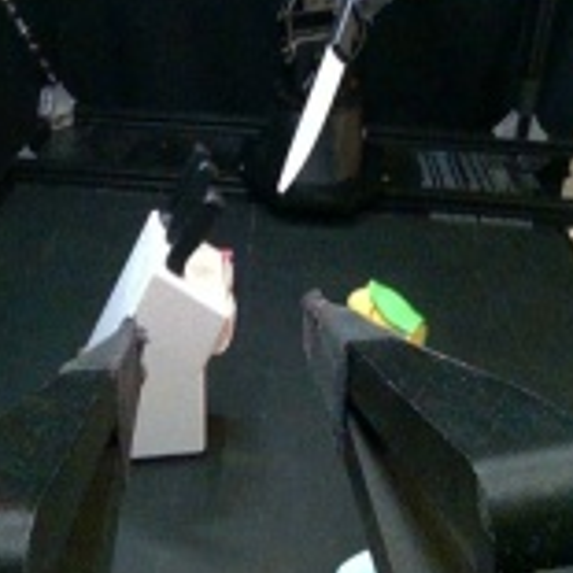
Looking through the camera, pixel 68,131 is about 80.0 cm away.
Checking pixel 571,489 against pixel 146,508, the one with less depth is pixel 571,489.
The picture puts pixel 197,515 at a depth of 41.0 cm.
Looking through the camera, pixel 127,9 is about 80.1 cm away.
